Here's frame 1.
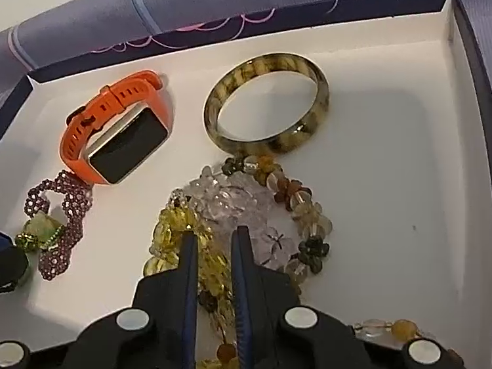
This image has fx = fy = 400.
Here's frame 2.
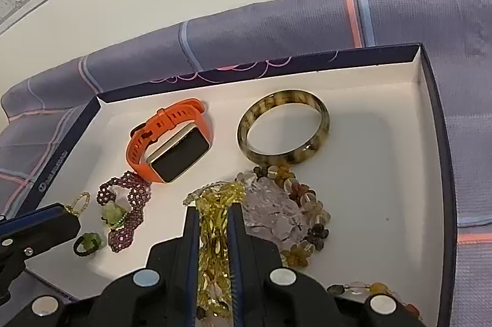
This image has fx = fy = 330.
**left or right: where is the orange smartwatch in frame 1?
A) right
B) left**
B)

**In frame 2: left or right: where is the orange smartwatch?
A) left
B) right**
A)

